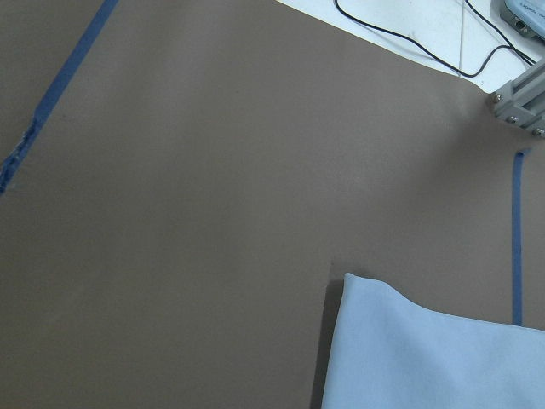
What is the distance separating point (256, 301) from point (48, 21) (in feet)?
0.863

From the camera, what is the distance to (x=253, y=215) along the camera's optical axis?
0.294m

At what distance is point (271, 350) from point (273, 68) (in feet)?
0.762

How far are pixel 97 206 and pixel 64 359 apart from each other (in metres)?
0.095

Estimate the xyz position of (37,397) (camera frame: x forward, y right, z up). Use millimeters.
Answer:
(219, -131, -106)

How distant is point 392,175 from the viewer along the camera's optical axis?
0.344 meters

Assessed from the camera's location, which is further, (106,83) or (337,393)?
(106,83)

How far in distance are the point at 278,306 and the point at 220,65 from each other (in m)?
0.202

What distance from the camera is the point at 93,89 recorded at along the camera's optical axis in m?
0.292

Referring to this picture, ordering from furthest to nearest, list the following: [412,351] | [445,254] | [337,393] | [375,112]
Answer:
1. [375,112]
2. [445,254]
3. [412,351]
4. [337,393]

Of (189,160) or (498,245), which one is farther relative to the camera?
(498,245)

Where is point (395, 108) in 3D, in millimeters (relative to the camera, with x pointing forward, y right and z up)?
(372, 115, 92)

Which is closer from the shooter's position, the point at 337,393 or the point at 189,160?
the point at 337,393

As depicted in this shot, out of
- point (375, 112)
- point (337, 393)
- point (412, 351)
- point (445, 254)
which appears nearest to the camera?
point (337, 393)

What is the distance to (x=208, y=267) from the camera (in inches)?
10.68

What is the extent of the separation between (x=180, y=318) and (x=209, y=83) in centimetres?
18.6

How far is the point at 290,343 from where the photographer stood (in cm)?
27.0

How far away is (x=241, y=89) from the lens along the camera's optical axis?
0.330 meters

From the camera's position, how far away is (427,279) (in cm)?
31.8

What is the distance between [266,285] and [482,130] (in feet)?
0.903

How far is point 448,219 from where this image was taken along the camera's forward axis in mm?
345

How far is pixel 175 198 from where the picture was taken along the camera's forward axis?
0.924ft

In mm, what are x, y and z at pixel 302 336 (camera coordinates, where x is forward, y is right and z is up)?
(274, 21, -89)
